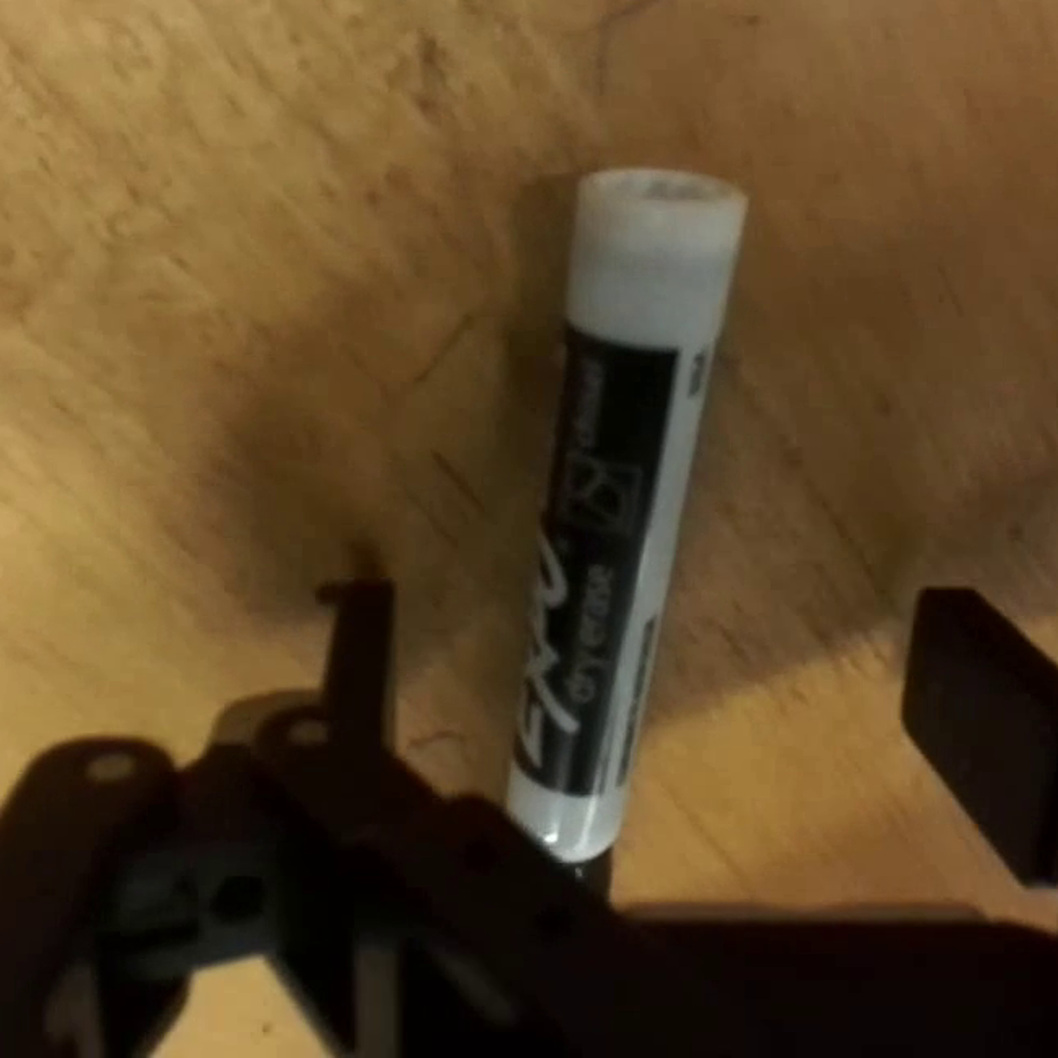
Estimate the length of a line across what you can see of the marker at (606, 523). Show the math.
Physical size ≈ 1.6 cm
Endpoints: (544, 511), (676, 537)
Apparent size = sqrt((676 - 544)^2 + (537 - 511)^2) = 135 px
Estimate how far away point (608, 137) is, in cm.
13.7
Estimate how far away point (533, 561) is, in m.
0.162
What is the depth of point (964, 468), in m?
0.159
